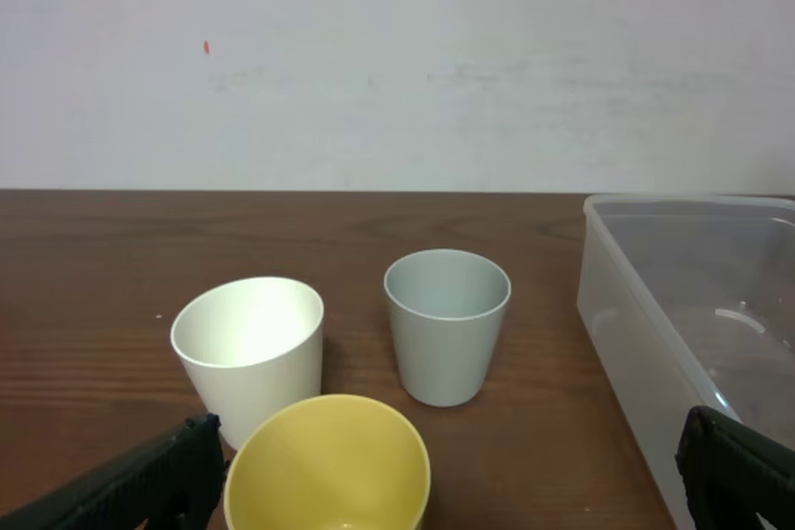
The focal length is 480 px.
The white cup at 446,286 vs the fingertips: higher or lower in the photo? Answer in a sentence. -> In the photo, the white cup at 446,286 appears higher than the fingertips.
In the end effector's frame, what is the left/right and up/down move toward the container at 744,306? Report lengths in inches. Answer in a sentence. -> The alignment correction needed for the container at 744,306 in the gripper's own frame is 10 in right and 6 in down.
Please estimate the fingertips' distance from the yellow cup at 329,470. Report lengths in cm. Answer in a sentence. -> Measured from the fingertips, the yellow cup at 329,470 is 16 cm away.
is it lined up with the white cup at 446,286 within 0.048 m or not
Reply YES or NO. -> NO
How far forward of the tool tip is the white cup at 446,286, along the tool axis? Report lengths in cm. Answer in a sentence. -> Looking down the gripper's axis, the fingertips are behind the white cup at 446,286 by 22 cm.
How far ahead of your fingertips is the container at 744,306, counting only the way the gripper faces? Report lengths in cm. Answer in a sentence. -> Only counting the approach direction, the container at 744,306 is forward of the fingertip plane by 29 cm.
